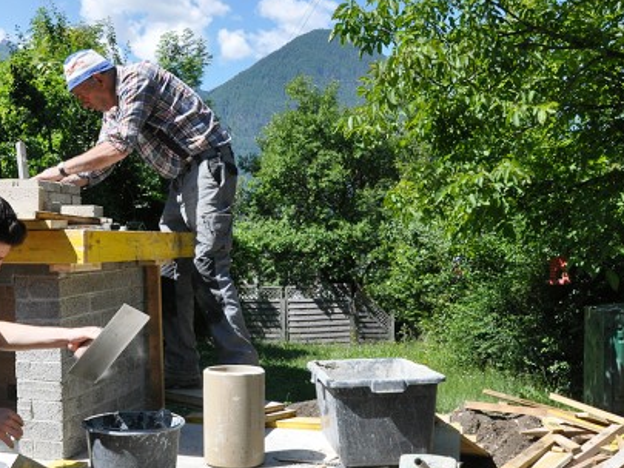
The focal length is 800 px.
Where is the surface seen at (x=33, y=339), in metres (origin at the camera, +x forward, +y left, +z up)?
(3.58, 1.28, -0.48)

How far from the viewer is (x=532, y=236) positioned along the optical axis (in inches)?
357

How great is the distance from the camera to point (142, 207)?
1326cm

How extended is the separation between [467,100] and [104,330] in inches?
228

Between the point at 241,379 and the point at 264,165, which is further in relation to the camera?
the point at 264,165

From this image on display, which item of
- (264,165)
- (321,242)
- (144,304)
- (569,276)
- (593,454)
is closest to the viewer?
(144,304)

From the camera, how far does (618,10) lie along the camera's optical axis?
8.55 m

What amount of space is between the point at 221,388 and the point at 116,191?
30.4 feet

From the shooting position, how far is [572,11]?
350 inches

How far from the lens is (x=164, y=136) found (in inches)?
227

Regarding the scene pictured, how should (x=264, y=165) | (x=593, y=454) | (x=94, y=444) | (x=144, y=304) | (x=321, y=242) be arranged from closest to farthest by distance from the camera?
(x=94, y=444) < (x=144, y=304) < (x=593, y=454) < (x=321, y=242) < (x=264, y=165)

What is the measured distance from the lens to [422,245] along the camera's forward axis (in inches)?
621

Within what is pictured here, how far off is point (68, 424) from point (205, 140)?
91.6 inches

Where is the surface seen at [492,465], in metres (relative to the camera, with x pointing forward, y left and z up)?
(7.18, -1.58, -2.05)

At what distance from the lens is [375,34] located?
8.99 meters

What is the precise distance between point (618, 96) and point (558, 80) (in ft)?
2.56

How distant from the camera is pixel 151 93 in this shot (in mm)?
5480

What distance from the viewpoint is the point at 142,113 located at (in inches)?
212

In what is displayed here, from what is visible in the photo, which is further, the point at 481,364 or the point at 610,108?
the point at 481,364

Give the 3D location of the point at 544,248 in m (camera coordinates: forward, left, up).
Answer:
(8.99, -2.49, -0.17)

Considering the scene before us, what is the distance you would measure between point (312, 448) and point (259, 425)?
0.53m

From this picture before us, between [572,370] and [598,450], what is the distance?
3.82 m

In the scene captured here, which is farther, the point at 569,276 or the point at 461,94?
the point at 569,276
